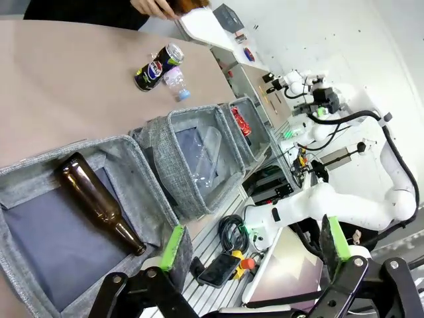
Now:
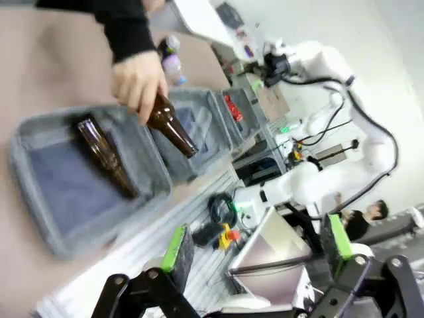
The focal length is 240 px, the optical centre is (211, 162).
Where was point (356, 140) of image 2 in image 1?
[362, 143]
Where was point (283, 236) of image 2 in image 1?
[296, 252]
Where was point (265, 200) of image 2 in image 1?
[278, 219]
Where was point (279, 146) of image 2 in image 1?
[284, 153]
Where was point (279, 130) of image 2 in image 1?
[283, 136]
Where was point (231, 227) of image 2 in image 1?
[244, 253]
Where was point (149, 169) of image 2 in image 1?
[155, 214]
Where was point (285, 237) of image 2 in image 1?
[297, 253]
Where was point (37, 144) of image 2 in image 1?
[15, 200]
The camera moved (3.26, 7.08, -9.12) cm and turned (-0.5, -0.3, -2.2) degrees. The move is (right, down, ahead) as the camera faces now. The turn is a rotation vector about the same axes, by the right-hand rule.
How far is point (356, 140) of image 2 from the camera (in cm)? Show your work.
Match in image 1: (362, 143)
Lens distortion: too large to triangulate
Depth ≈ 196.8 cm
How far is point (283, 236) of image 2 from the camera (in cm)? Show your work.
Match in image 1: (296, 252)
Lens distortion: too large to triangulate
Depth ≈ 121.8 cm
